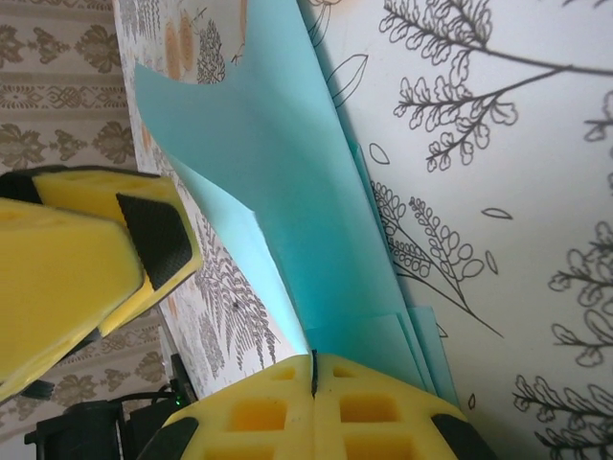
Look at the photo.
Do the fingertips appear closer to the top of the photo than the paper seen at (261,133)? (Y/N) N
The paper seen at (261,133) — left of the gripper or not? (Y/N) Y
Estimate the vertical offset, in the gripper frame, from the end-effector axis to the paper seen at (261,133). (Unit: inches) 2 in up
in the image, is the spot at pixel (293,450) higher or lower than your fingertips lower
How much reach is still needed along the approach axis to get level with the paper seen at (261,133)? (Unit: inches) about 2 in
